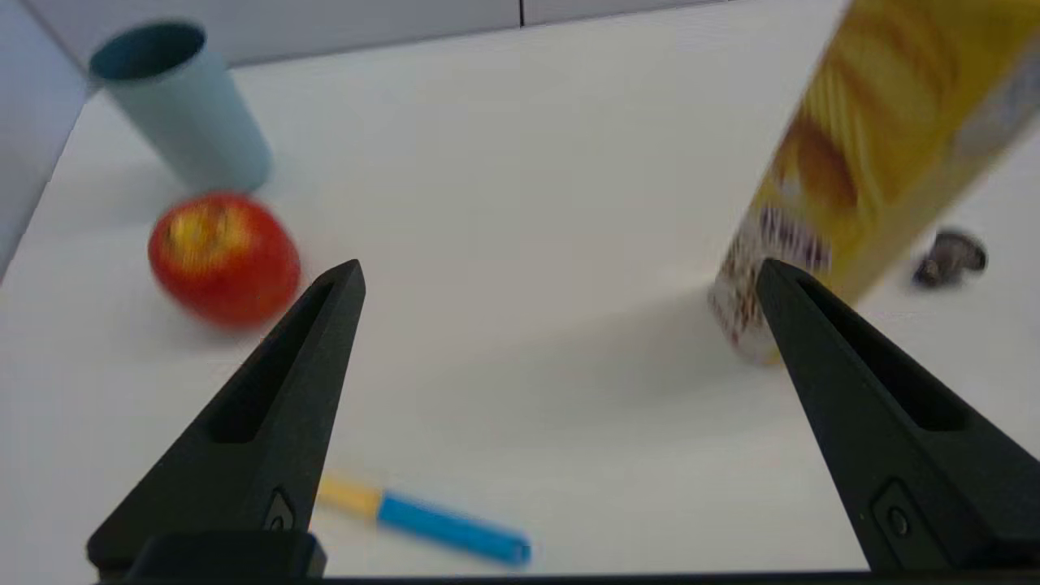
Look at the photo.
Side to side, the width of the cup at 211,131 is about 6.8 cm.
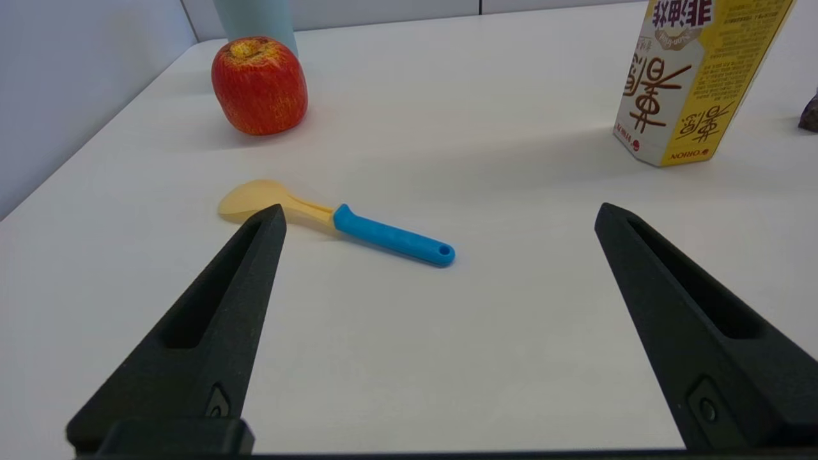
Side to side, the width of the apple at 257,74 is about 7.3 cm.
